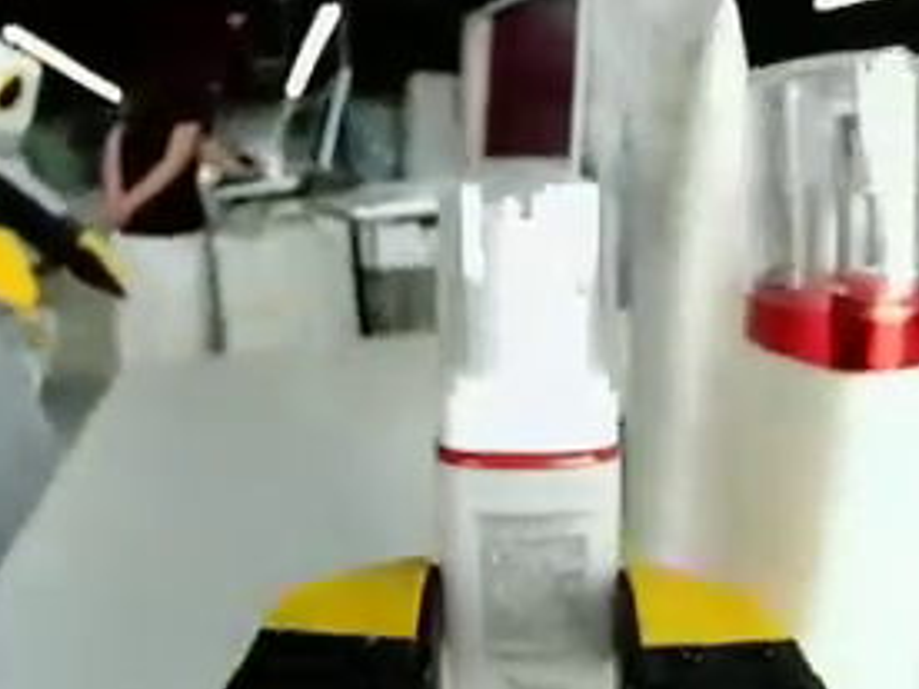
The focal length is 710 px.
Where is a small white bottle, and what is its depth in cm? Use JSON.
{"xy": [527, 457], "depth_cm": 9.8}
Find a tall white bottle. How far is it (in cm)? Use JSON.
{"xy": [850, 394], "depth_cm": 9.8}
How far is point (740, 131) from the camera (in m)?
0.132
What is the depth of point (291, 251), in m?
1.877
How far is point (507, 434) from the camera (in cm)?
9.9
